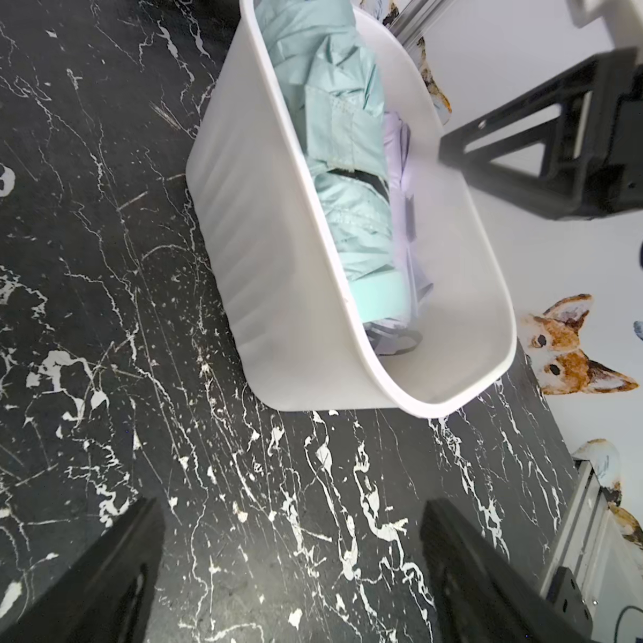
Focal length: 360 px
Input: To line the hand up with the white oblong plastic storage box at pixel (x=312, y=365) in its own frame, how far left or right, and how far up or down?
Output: Move 9 millimetres to the right and 23 millimetres down.
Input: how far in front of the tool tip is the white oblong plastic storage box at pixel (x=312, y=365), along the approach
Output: 99 millimetres ahead.
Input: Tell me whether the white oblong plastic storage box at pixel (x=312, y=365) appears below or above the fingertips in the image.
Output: The white oblong plastic storage box at pixel (x=312, y=365) appears above the fingertips in the image.
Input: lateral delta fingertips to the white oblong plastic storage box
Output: 9 millimetres to the right or so.
